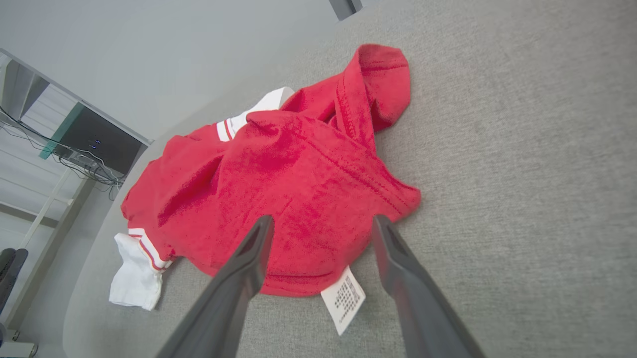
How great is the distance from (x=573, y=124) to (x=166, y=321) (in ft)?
1.100

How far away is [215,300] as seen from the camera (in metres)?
0.065

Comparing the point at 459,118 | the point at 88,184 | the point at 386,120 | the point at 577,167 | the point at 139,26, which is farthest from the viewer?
the point at 88,184

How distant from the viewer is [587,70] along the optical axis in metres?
0.125

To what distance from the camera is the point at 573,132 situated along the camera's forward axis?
0.385 ft

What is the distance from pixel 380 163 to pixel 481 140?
6.1 centimetres

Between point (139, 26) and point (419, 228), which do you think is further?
point (139, 26)

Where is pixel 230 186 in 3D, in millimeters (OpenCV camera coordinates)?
(-64, -10, 180)

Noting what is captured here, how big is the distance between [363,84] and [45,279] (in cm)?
312.9

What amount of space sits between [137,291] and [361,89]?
315mm

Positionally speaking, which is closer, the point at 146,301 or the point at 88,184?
the point at 146,301

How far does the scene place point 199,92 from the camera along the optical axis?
83.8 centimetres

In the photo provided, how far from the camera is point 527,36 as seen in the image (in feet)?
0.506

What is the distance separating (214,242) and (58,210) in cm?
313.0

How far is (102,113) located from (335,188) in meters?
1.233

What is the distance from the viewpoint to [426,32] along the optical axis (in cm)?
21.0

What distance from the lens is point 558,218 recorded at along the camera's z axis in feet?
0.353

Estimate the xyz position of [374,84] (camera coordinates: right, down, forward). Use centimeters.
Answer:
(4.2, -8.6, 18.1)

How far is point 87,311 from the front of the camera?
35.0 centimetres

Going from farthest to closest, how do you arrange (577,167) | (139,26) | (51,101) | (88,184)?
(88,184) > (51,101) > (139,26) > (577,167)

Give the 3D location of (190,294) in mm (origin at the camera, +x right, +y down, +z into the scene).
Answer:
(-117, 88, 225)

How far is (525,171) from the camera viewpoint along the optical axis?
122mm

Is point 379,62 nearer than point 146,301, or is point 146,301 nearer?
point 379,62
